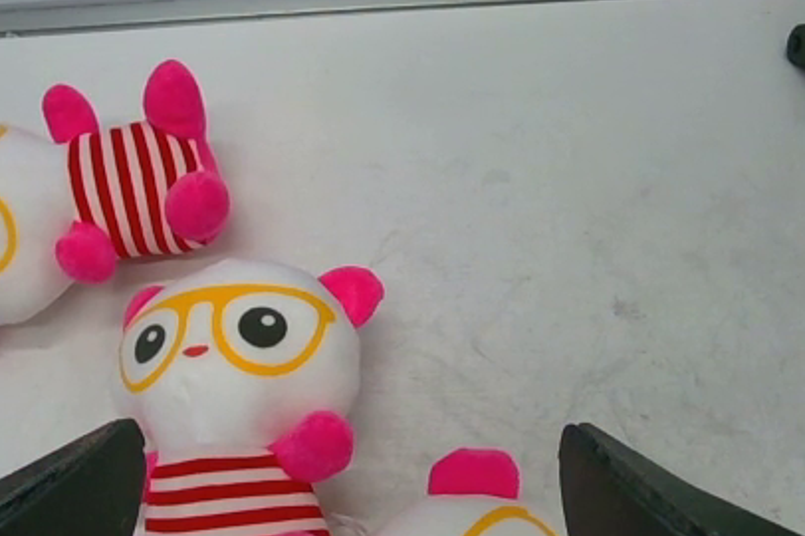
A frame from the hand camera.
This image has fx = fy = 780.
The direction the striped doll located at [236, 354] must move sideways to be horizontally centred in the image is right.
Horizontal side of the fingertips where the toy appears: left
For the striped doll versus the toy in the camera frame, the vertical direction is down.
